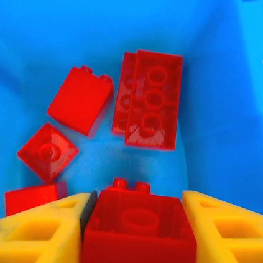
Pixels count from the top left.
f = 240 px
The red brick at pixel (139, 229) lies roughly 0.022 meters from the fingertips.
